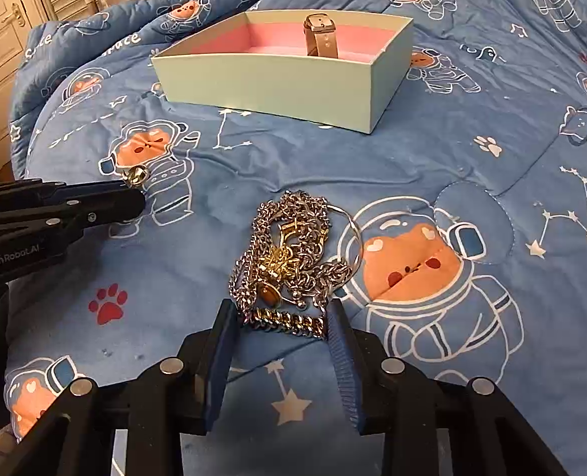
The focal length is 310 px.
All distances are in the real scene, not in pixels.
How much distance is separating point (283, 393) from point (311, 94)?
17.3 cm

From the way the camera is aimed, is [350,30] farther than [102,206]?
Yes

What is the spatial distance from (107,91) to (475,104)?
390 millimetres

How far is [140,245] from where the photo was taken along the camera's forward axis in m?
0.15

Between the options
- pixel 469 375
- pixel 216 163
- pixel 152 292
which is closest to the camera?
pixel 469 375

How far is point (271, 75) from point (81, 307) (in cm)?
18.2

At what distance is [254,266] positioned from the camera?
13.6cm

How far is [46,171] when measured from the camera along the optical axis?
20.8 cm

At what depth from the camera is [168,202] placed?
0.17 m

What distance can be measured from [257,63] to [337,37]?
0.15 m

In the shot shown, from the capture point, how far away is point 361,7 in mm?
338

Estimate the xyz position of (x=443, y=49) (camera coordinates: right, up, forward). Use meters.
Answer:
(0.177, 0.217, 0.280)

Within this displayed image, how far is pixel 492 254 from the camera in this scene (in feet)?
0.43

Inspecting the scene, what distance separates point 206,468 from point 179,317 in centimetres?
6.5

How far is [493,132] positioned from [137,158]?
0.26 m

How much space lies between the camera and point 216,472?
8.4 centimetres

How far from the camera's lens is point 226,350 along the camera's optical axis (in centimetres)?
9.7

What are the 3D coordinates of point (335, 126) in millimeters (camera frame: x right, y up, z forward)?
(29, 76, 200)

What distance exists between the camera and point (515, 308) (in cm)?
11.2

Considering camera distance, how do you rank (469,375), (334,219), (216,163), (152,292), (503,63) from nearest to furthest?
1. (469,375)
2. (152,292)
3. (334,219)
4. (216,163)
5. (503,63)

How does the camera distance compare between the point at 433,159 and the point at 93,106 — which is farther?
the point at 93,106

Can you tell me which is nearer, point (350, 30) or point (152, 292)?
point (152, 292)

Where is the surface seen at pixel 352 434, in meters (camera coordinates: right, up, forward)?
(0.021, -0.069, 0.091)
